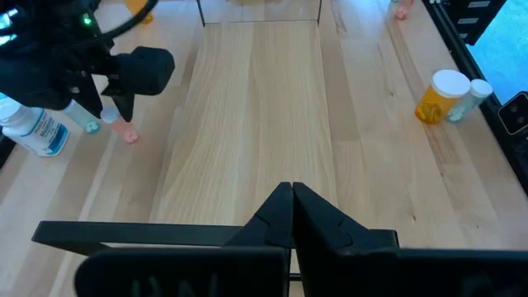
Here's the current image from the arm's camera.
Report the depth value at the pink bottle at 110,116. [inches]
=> Looks like 13.9 in.
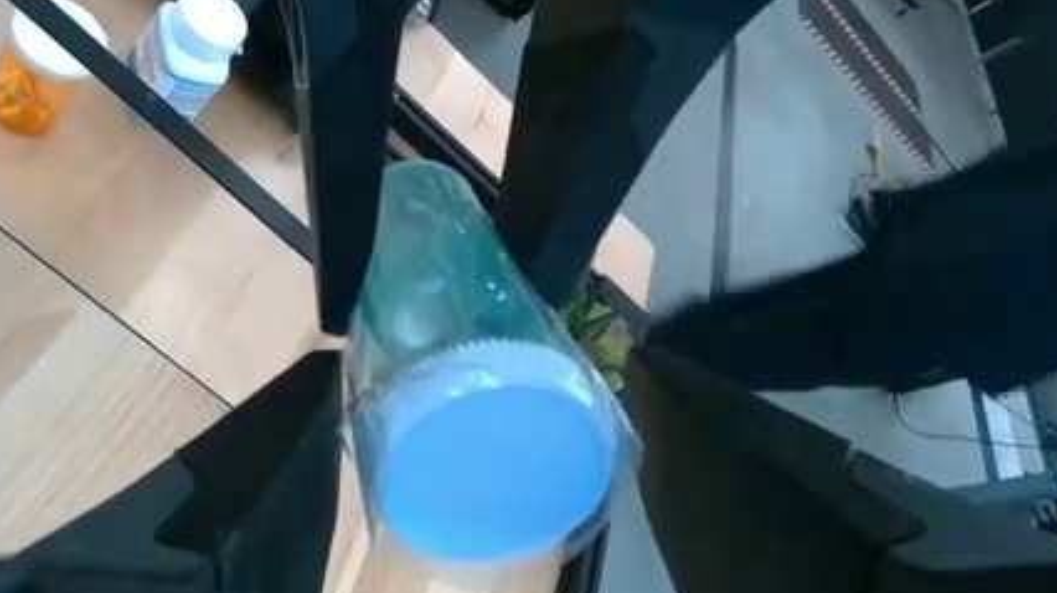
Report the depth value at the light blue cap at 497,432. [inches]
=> Looks like 3.4 in.
